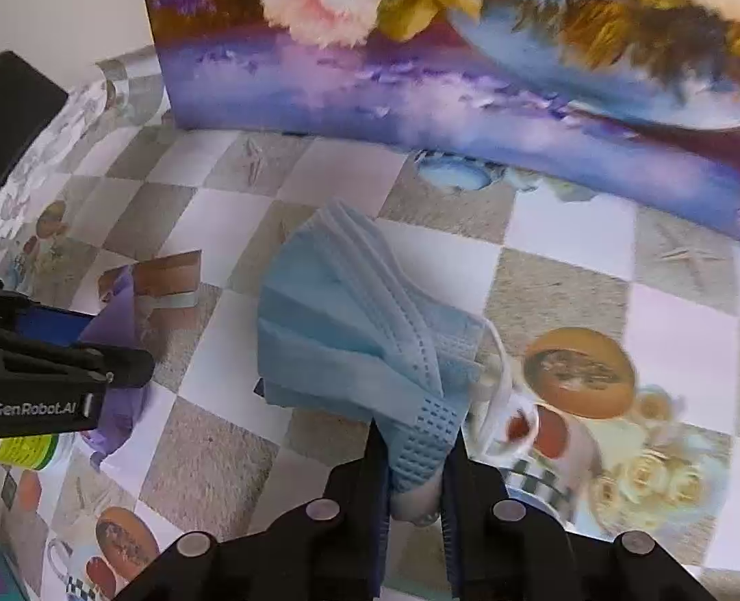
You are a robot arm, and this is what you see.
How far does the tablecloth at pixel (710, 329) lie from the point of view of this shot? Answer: 15.3 centimeters
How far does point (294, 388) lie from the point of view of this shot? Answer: 13.5 centimeters
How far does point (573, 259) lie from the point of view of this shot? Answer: 18.4 centimeters
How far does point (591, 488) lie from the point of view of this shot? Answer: 14.0 centimeters
